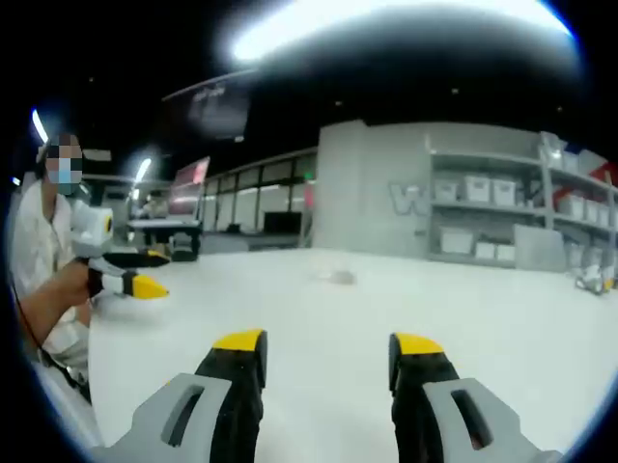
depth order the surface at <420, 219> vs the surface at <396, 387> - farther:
The surface at <420, 219>.
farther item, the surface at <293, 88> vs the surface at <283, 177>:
The surface at <283, 177>.
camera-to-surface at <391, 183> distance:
271 cm.
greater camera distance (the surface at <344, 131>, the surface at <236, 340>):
The surface at <344, 131>.
